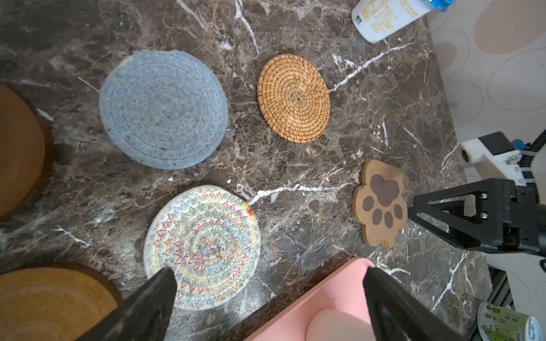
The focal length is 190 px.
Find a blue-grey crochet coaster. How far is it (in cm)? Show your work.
Location: (163, 108)
Edge pixels: (162, 51), (164, 169)
Size in the image = √((164 − 162)² + (169 − 51)²) = 118 px
Physical size ≈ 10.4 cm
Distance from the camera = focal length × physical size ÷ size in the image = 190 × 10.4 ÷ 118 = 16.7 cm
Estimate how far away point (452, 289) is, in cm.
36.7
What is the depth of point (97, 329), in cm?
5.9
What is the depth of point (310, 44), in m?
0.265
